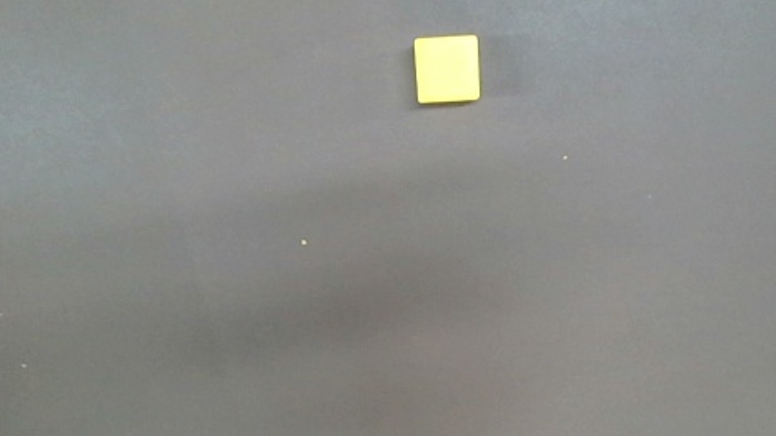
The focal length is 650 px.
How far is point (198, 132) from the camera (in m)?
0.57
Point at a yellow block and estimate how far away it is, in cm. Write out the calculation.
Pixel: (445, 59)
Edge pixels: (447, 37), (447, 102)
Span in the image = 102 − 37 = 65 px
Real span ≈ 4.9 cm
Distance = focal length × real span ÷ span in the image = 650 × 4.9 ÷ 65 = 49.0 cm
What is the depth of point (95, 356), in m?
0.63
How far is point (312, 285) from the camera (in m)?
0.60
